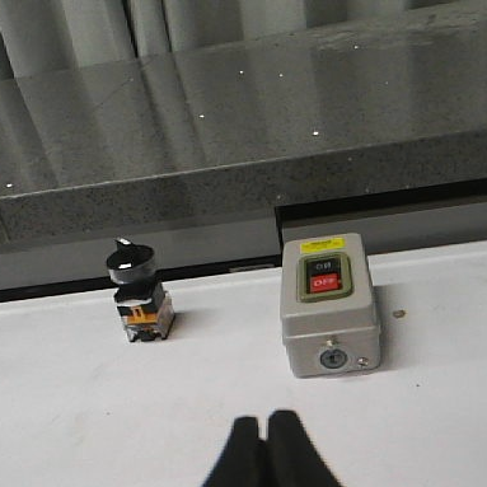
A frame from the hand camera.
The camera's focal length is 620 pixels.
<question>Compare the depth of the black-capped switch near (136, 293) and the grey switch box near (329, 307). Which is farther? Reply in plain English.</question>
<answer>That's the black-capped switch.</answer>
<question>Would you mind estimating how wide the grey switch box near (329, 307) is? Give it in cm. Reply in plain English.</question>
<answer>5.8 cm</answer>
